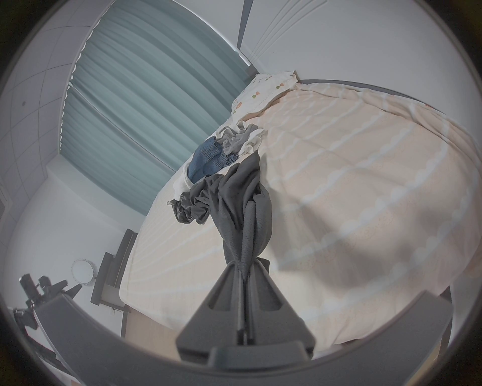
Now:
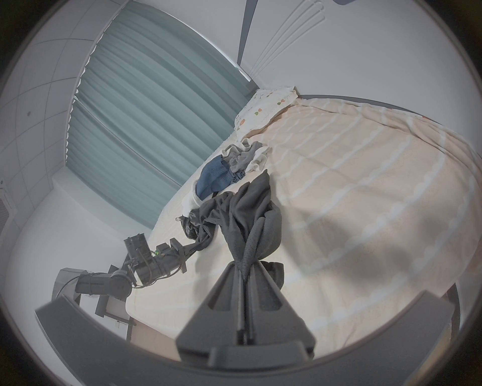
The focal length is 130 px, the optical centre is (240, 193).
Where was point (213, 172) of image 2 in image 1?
[205, 154]
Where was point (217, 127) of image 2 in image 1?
[214, 113]
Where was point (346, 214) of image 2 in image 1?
[342, 196]
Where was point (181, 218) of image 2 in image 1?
[172, 201]
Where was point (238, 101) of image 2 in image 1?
[237, 87]
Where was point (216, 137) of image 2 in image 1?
[213, 122]
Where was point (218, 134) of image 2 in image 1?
[215, 120]
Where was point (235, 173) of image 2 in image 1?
[228, 155]
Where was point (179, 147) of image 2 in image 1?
[175, 132]
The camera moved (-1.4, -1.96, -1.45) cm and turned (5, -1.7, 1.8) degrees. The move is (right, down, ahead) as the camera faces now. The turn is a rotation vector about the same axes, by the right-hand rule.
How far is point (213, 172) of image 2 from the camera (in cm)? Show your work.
Same point in image 1: (205, 154)
Lens distortion: small
Corrected for the turn = (205, 154) rotated by (-5, 1.7, -1.8) degrees = (209, 167)
Disparity in y = 167 - 172 = -5 px, too small to triangulate
Estimated depth ≈ 49.6 cm
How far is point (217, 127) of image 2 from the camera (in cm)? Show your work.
Same point in image 1: (214, 113)
Lens distortion: too large to triangulate
Estimated depth ≈ 150.6 cm
